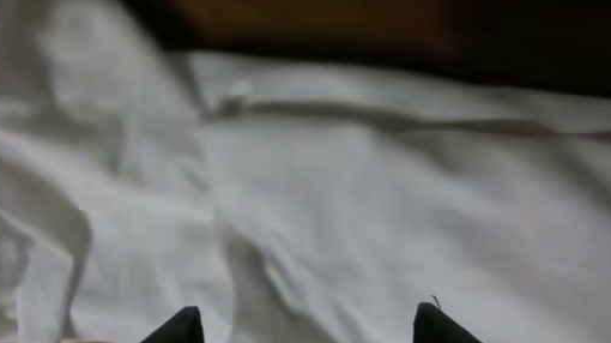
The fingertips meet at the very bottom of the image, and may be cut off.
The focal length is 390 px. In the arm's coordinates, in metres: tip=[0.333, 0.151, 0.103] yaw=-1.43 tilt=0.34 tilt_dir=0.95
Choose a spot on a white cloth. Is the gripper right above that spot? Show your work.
White cloth: at (294, 196)
Where the gripper would land: (360, 219)
Error right in the image ~ -0.036 m
Error up in the image ~ 0.010 m
Image right, in the arm's axes = (cos(yaw), sin(yaw)) = (cos(-1.43), sin(-1.43)) = (0.140, -0.990)
Image up, in the arm's axes = (-sin(yaw), cos(yaw)) = (0.990, 0.140)
Move = error right * image right + error up * image up = -0.036 * (0.140, -0.990) + 0.010 * (0.990, 0.140) = (0.005, 0.037) m
New position = tip + move = (0.333, 0.151) + (0.005, 0.037) = (0.338, 0.188) m
Length of the move = sqrt(0.005**2 + 0.037**2) = 0.037 m
Lined up (within 0.02 m)? 0.037 >= 0.02, so no
